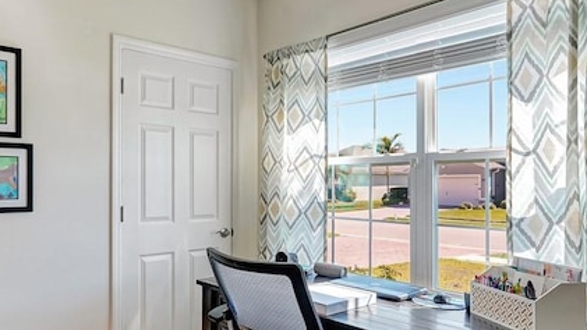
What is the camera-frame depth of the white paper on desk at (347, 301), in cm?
185.5
